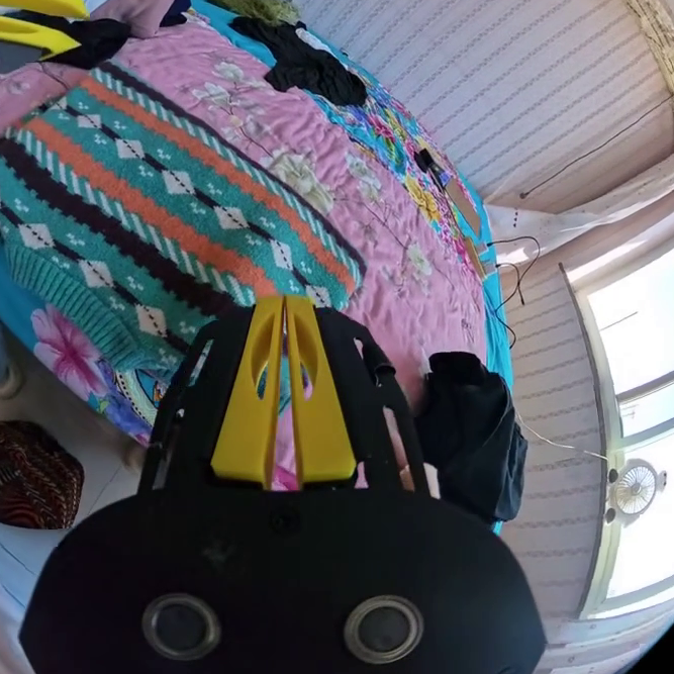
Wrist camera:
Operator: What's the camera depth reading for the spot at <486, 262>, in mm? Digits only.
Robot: 1069
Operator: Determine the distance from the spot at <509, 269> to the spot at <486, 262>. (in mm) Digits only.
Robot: 1049
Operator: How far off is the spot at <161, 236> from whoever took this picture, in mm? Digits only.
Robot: 245
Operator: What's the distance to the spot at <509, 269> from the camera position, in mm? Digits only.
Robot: 1864
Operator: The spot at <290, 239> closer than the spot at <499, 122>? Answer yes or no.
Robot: Yes.
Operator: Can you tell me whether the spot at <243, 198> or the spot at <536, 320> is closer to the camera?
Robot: spot at <243, 198>
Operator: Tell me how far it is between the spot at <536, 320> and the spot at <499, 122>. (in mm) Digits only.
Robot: 1239
